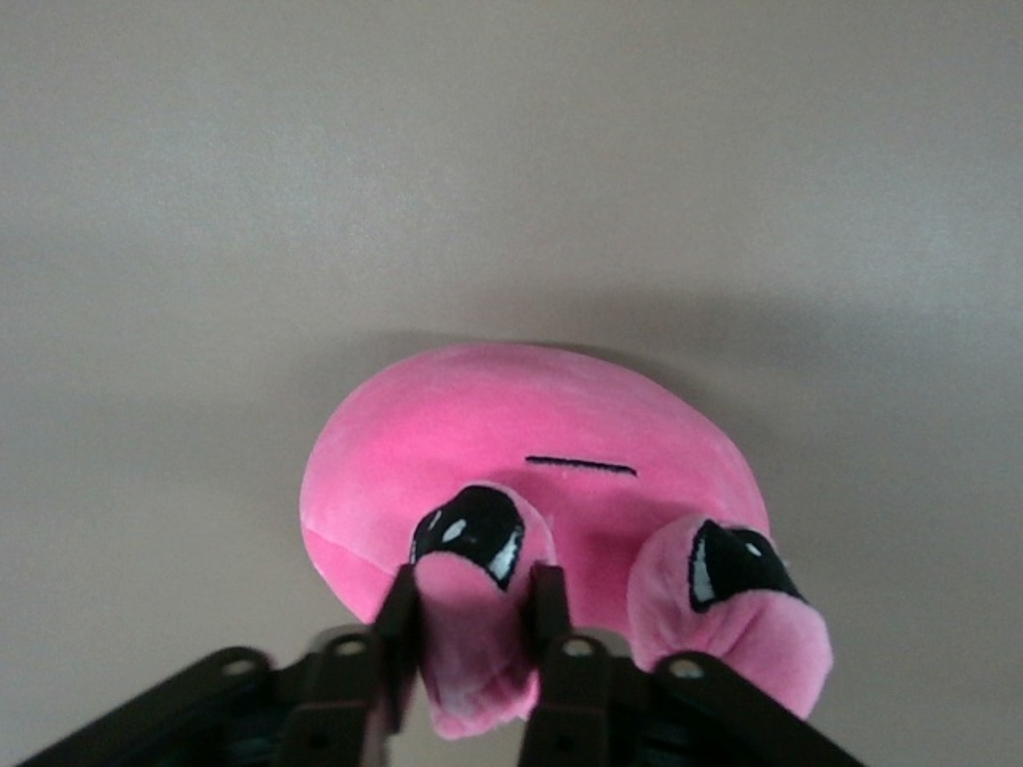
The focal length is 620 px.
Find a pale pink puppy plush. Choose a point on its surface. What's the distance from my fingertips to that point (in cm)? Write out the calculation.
Where the fingertips would meet: pixel (477, 624), depth ≈ 16.4 cm
Pale pink puppy plush: pixel (481, 462), depth ≈ 19.1 cm
Forward = object depth - fingertip depth = 19.1 - 16.4 = 2.7 cm
Right of the fingertips ≈ 0.0 cm
Down from the fingertips ≈ -4.0 cm
Total distance = √(forward² + right² + down²) = √(2.7² + 0.0² + (-4.0)²) = 4.8 cm
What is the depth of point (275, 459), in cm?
32.2
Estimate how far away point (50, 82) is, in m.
0.28
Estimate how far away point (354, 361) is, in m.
0.31
